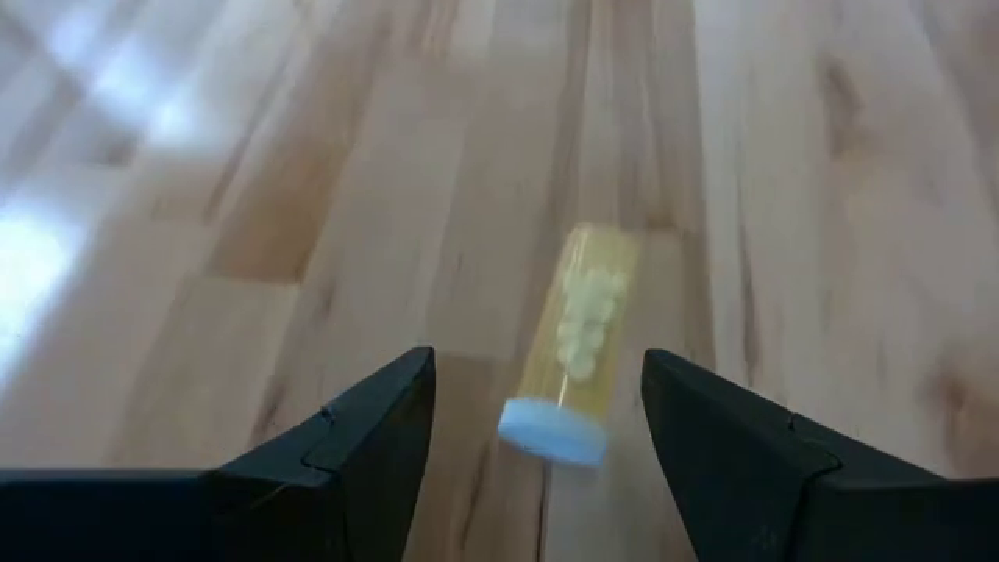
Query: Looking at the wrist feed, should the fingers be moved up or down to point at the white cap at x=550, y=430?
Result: Down.
